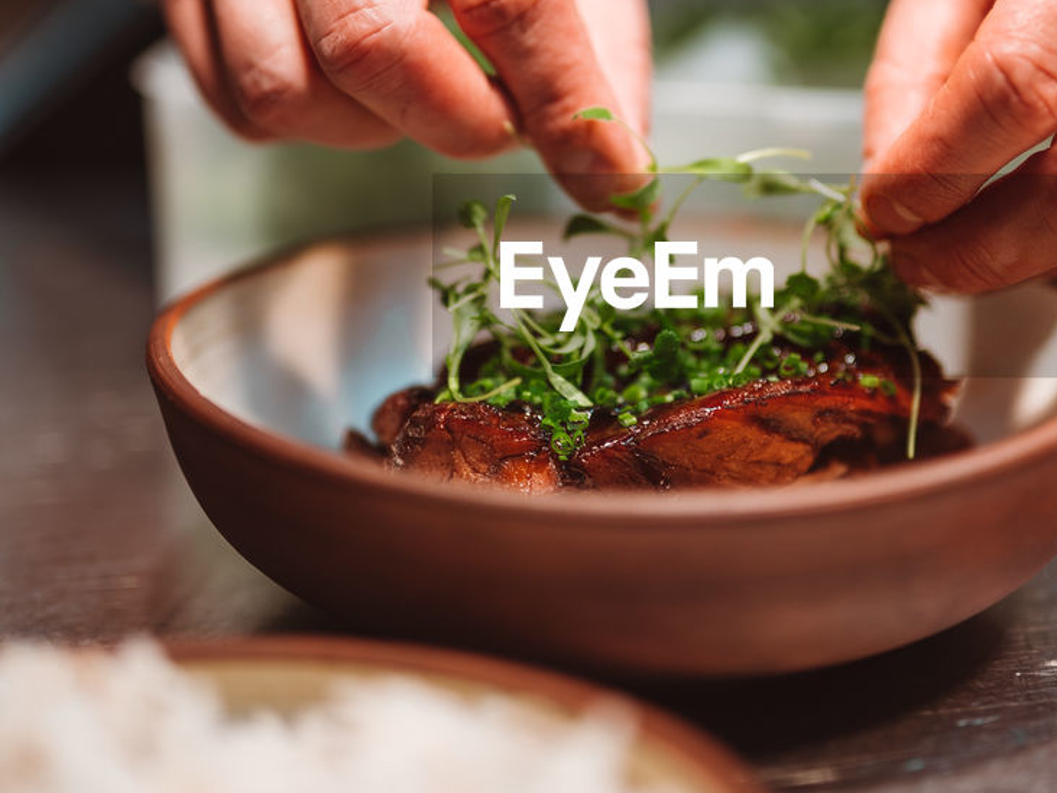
Let me check the distance from the green herb garnish located at (660, 334) to the brown ceramic bowl located at (625, 550). Report lengths in cm. A rough figure will do.
9
Out of the cooked meat located at (686, 431) and the brown ceramic bowl located at (625, 550), which one is the farther away?
cooked meat
Length of the cooked meat located at (686, 431) in cm? A rough figure will do.
11
How far away does the green herb garnish sit from the point where this was shot in cm? A rough figure will do.
42
Length of the green herb garnish in cm? A rough figure will do.
10
